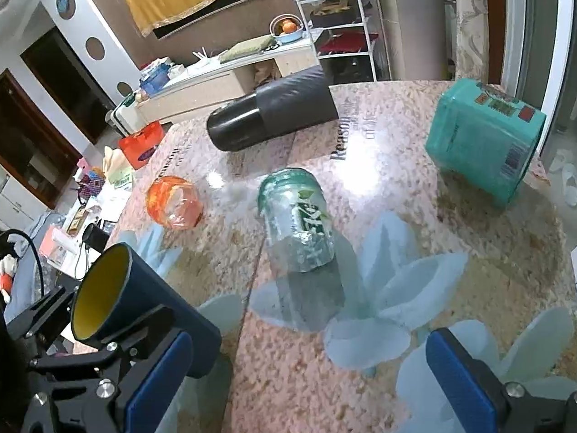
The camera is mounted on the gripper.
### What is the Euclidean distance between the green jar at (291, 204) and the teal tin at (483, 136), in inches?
6.7 in.

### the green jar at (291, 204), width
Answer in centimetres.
5.4 cm.

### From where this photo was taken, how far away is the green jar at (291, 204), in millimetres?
227 mm.

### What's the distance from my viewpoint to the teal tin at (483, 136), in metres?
0.180 m.

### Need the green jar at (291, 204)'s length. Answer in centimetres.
9.5 cm.

